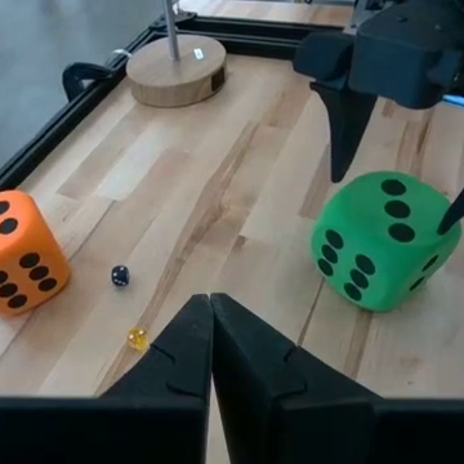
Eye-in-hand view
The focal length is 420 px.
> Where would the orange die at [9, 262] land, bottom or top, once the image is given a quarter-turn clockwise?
Top.
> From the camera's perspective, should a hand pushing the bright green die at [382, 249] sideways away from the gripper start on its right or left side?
Left.
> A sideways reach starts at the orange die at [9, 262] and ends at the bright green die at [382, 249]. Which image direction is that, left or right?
Right.
